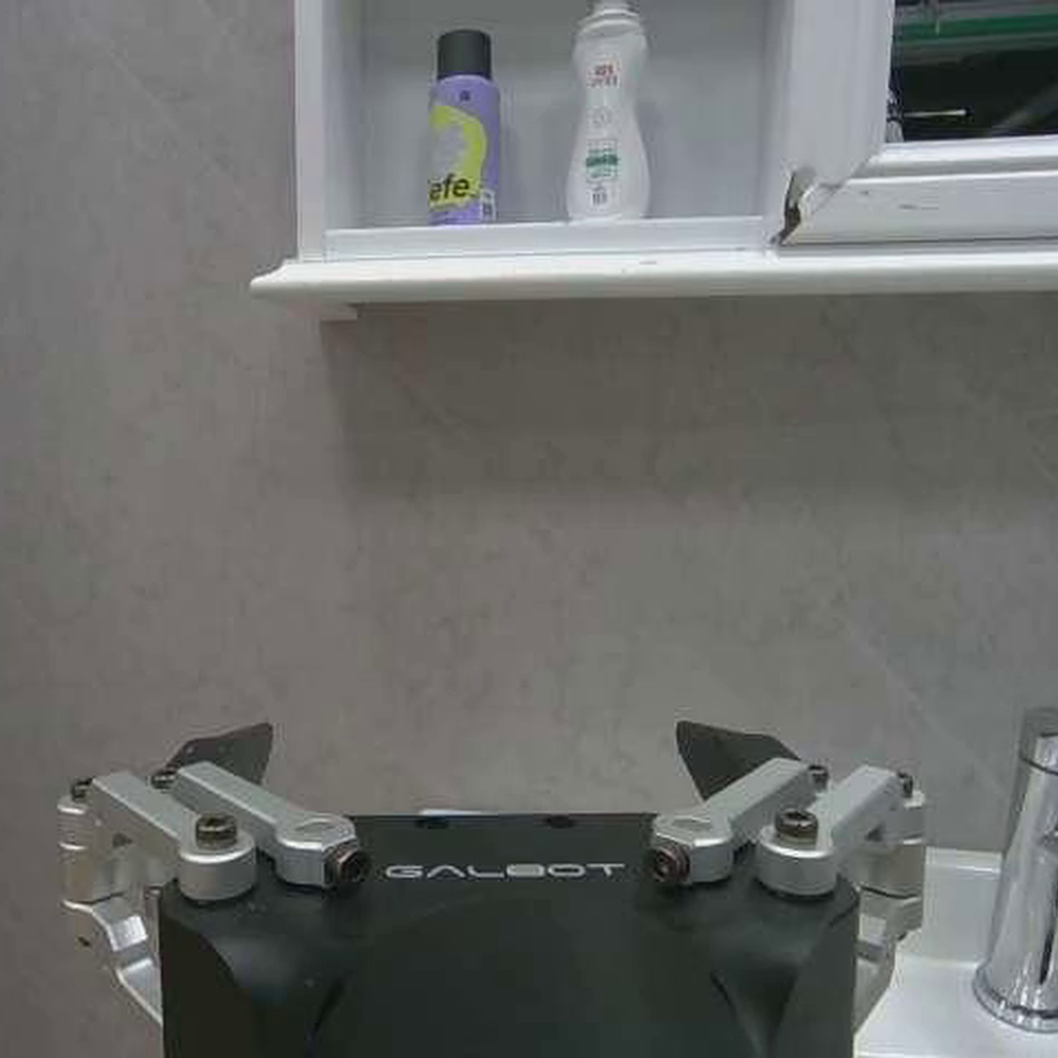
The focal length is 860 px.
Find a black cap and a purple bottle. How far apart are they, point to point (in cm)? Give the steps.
Black cap: at (463, 49), depth ≈ 52.7 cm
Purple bottle: at (463, 181), depth ≈ 52.1 cm
Gap across the image ≈ 8.5 cm
Depth gap = 52.7 − 52.1 = 0.6 cm
Straight-line distance = √(gap across the image² + depth gap²) = √(8.5² + 0.6²) = 8.5 cm
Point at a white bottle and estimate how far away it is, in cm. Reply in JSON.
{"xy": [611, 186], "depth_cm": 49.9}
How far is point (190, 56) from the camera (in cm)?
60.9
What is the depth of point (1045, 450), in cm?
54.7
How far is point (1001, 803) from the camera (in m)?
0.582
